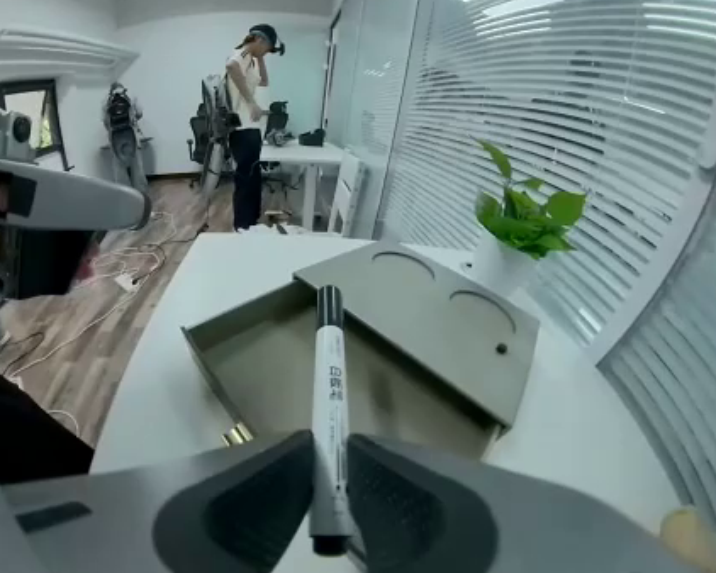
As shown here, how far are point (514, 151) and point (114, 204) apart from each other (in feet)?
2.198

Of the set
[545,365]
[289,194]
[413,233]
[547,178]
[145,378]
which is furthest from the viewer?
[289,194]

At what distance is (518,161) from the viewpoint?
0.491 meters

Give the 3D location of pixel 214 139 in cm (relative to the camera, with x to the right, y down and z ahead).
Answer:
(-100.7, -108.5, 156.9)

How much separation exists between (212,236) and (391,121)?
1.028 m

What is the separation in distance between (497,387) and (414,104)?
109.3cm

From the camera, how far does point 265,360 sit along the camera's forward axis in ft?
0.725

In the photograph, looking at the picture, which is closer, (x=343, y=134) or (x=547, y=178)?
(x=547, y=178)

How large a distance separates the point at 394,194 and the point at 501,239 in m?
0.846

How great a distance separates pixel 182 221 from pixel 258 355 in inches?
94.23

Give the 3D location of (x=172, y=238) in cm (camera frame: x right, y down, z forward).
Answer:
(-146.4, -41.5, 173.6)

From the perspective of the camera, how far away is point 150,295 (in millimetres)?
1196

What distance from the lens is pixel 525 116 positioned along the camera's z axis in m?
0.454

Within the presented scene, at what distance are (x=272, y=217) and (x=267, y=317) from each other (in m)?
2.215

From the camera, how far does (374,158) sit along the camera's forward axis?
4.270 feet

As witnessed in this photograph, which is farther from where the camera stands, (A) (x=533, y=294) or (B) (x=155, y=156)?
(B) (x=155, y=156)

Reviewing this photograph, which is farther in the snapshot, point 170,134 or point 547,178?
point 170,134

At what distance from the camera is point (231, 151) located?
5.284ft

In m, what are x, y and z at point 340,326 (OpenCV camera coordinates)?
(-0.010, 0.023, 0.146)

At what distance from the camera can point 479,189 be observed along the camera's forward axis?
620mm

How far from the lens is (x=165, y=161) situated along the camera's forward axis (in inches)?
109.85

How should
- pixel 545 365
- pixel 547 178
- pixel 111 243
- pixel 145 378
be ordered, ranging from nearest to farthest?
pixel 145 378, pixel 545 365, pixel 547 178, pixel 111 243

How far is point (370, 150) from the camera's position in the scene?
1.351 m
